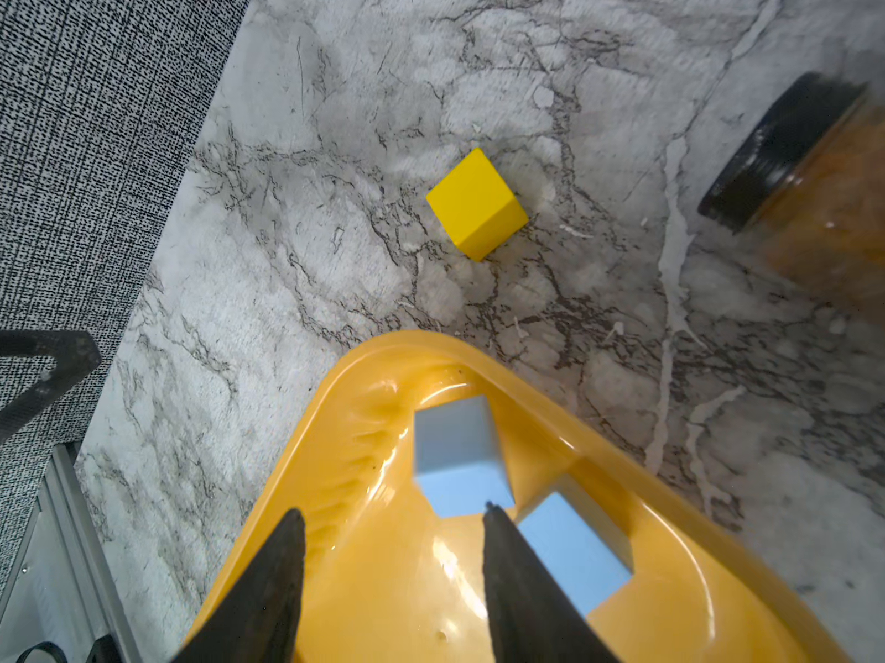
- Checking alignment: is the blue block at (461, 475) within 40 millimetres of the gripper's pointing line? Reply YES or NO.
- YES
- Up or down: where is the yellow cube at (475, 205) in the image relative to the blue block at (461, 475)?
- up
- would sliding the yellow cube at (475, 205) to the right take it further from the gripper? Reply YES or NO.
- YES
